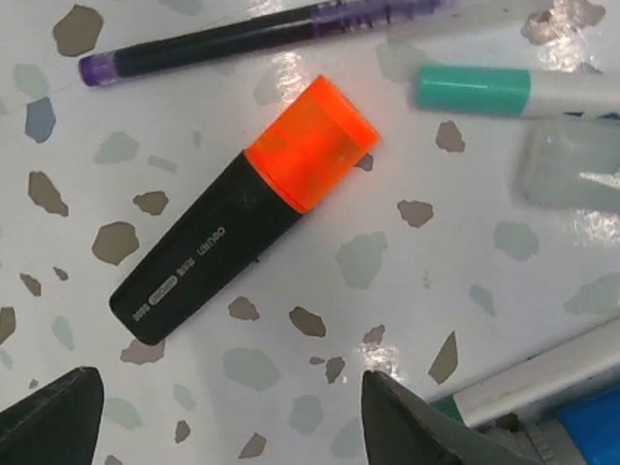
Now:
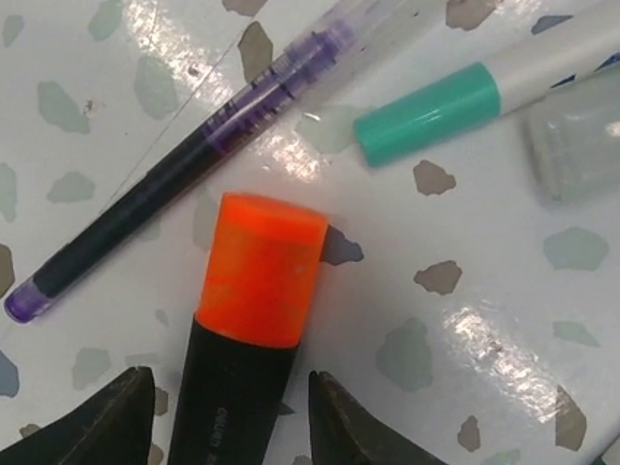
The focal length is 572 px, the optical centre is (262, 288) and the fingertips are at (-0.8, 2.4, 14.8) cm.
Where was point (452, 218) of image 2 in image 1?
[447, 174]
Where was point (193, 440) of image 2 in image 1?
[183, 243]
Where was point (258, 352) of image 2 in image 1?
[277, 202]
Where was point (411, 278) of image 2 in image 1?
[396, 203]
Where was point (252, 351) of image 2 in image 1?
[273, 198]
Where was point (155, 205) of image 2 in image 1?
[240, 48]
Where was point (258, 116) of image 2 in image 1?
[357, 21]
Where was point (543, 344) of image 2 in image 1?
[458, 297]
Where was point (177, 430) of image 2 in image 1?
[174, 230]
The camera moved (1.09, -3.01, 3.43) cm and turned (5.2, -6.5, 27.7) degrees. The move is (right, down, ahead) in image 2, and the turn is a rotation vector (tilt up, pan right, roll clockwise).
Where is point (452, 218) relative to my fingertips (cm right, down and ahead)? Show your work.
Match in image 1: (447, 174)
Lens distortion: small
Corrected for the turn = (447, 174) rotated by (-5.2, 6.5, -27.7) degrees = (450, 133)
Shift in y = 133 - 218 = -85 px
Pixels from centre = 133 - 288 = -155 px
Depth = (focal length * move down - pixels from centre * move ahead) / shift = (572 * (-3.01) - (-155) * 3.43) / (-85) = (-1721.72 - (-531.65)) / (-85) = -1190.07 / (-85) = 14.0 cm
Right of the camera = (x - centre x) * depth / focal length = (452 - 262) * 14.0 / 572 = 4.7 cm
Down from the camera = (y - centre y) * depth / focal length = (218 - 288) * 14.0 / 572 = -1.7 cm
Offset = (right, down, depth) - fingertips = (4.7, -1.7, 14.0) - (-0.8, 2.4, 14.8) = (5.5, -4.1, -0.8) cm
If I closed now, would that point be between the fingertips? no
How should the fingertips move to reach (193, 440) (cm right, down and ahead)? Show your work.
Match in image 1: (183, 243)
Lens distortion: small
Corrected for the turn = (183, 243) rotated by (-5.2, 6.5, -27.7) degrees = (247, 319)
Shift in y = 319 - 440 = -121 px
Pixels from centre = 319 - 288 = 31 px
Depth = (focal length * move down - pixels from centre * move ahead) / shift = (572 * (-3.01) - 31 * 3.43) / (-121) = (-1721.72 - 106.33) / (-121) = -1828.05 / (-121) = 15.1 cm
Right of the camera = (x - centre x) * depth / focal length = (193 - 262) * 15.1 / 572 = -1.8 cm
Down from the camera = (y - centre y) * depth / focal length = (440 - 288) * 15.1 / 572 = 4.0 cm
Offset = (right, down, depth) - fingertips = (-1.8, 4.0, 15.1) - (-0.8, 2.4, 14.8) = (-1.0, 1.6, 0.3) cm
If I closed now, would that point be between the fingertips? maybe
